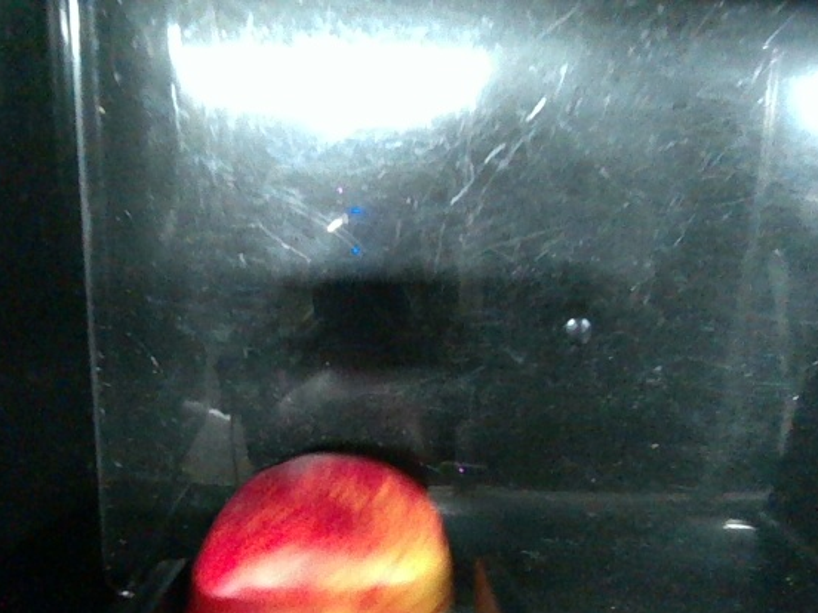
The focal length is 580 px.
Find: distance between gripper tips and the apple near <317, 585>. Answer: 3.1cm
